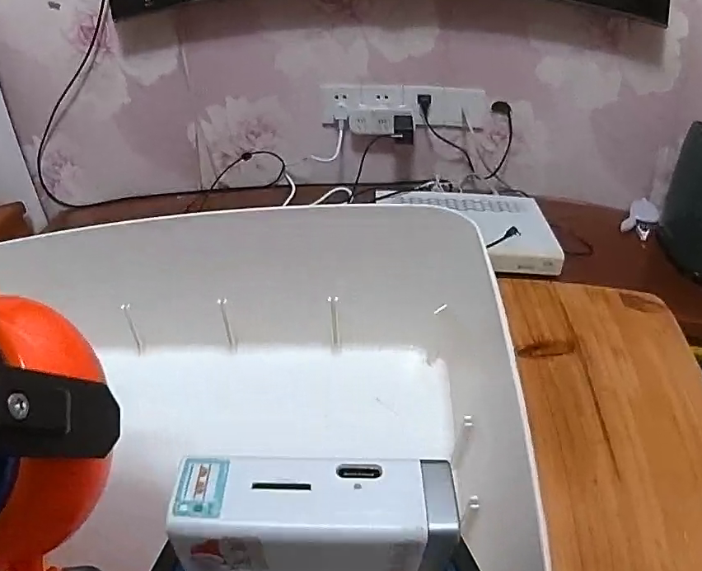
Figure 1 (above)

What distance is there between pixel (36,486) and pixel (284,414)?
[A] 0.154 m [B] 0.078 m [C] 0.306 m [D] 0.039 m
A
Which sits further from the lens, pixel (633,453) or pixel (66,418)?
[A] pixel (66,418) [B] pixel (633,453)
B
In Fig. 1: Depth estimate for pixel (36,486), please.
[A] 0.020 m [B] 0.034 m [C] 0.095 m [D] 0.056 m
C
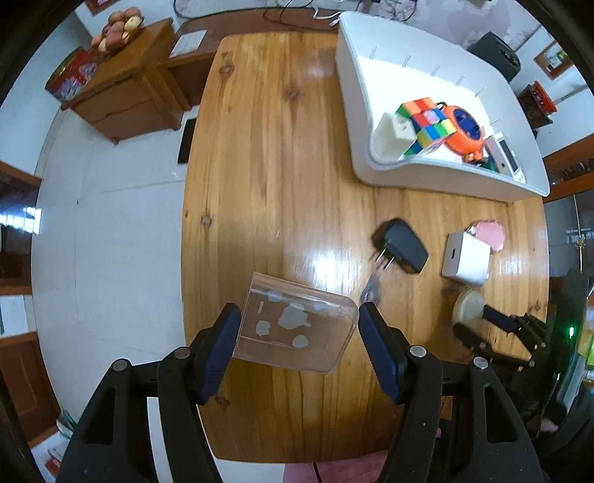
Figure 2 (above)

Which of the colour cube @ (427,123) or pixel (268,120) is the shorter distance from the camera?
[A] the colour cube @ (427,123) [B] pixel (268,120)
A
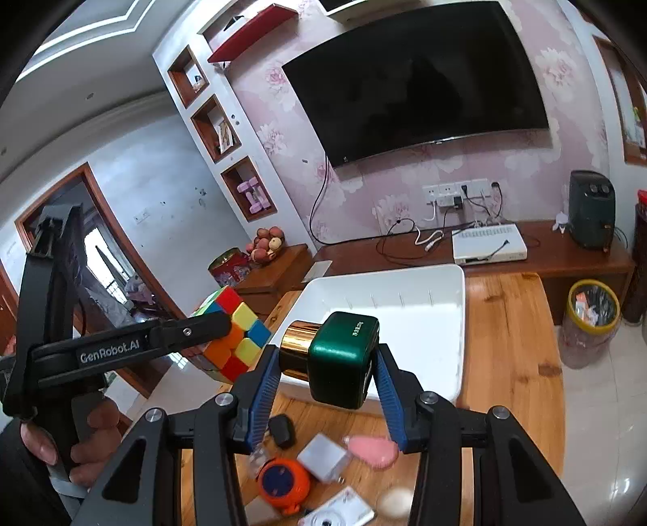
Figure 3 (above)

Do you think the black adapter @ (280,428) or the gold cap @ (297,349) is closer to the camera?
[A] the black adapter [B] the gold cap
B
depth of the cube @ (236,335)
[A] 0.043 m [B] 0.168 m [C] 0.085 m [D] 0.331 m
B
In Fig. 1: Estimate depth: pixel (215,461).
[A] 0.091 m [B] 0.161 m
A
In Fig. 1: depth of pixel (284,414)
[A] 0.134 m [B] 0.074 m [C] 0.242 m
C
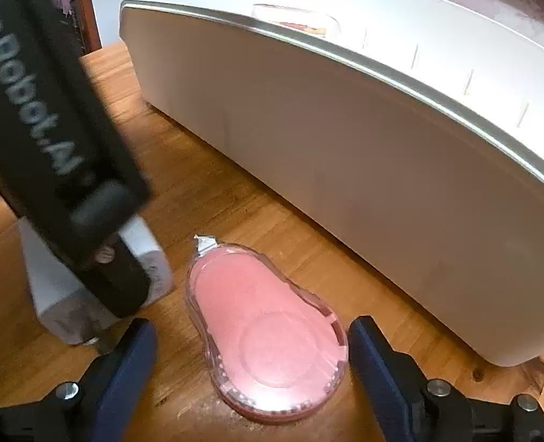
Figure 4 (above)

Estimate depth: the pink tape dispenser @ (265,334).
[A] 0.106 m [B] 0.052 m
A
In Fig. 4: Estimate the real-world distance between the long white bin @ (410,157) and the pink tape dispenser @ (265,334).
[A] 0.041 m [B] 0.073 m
B
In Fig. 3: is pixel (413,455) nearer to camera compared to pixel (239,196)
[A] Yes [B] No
A
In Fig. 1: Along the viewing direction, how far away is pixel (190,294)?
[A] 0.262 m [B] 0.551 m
A
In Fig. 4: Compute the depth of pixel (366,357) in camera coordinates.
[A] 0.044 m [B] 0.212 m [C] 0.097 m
C
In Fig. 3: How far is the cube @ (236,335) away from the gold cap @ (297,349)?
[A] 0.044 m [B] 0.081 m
B
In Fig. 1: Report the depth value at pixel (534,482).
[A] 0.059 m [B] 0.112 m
B
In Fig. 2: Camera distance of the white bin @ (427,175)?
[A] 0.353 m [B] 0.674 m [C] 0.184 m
C
